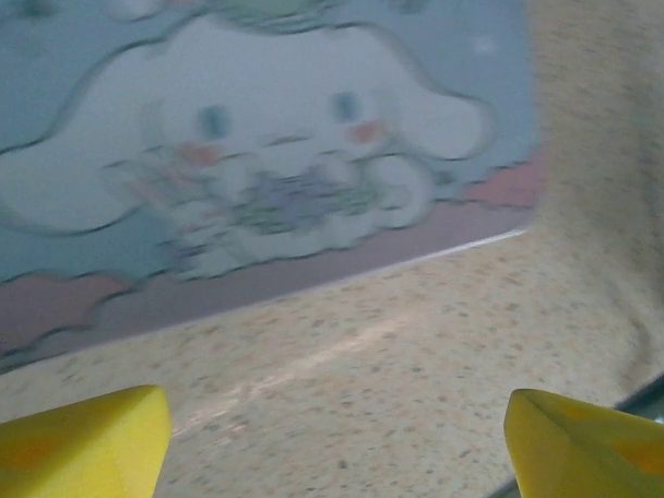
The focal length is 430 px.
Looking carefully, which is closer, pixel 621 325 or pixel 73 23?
pixel 73 23

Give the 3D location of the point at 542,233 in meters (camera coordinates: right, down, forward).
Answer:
(0.120, -0.009, 0.241)

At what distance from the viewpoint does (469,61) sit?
126 mm

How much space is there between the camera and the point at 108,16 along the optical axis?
0.297 feet

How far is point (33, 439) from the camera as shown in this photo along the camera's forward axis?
0.070 m

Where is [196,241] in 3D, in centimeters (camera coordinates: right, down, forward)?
(-3.2, -0.2, 10.1)

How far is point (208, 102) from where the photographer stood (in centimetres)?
10.0

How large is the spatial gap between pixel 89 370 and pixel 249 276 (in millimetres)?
100

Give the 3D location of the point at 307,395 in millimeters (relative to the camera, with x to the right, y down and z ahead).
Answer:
(-11, 68, 196)

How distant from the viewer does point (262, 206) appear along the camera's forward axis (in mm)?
106

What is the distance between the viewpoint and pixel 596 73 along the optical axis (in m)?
0.247

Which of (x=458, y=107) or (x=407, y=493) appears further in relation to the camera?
(x=407, y=493)

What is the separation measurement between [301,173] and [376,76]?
0.111 ft

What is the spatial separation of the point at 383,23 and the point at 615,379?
27.6cm

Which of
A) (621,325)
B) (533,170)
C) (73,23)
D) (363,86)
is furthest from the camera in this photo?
(621,325)

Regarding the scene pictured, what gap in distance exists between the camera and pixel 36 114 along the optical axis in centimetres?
8.8

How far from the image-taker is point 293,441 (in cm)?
19.5

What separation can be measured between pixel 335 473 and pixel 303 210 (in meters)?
0.152

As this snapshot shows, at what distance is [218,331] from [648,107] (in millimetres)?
289

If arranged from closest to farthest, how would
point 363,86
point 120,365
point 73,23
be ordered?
point 73,23 < point 363,86 < point 120,365

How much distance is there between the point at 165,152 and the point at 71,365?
10.9 centimetres

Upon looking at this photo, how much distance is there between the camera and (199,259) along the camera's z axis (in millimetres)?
102

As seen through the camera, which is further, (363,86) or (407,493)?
(407,493)
